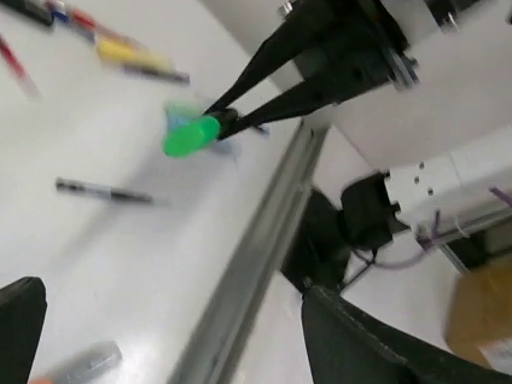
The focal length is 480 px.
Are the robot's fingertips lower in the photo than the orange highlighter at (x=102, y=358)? No.
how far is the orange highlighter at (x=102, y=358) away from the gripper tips The orange highlighter at (x=102, y=358) lies roughly 0.309 m from the fingertips.
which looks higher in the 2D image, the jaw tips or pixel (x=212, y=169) In the 2D image, pixel (x=212, y=169) appears higher than the jaw tips.
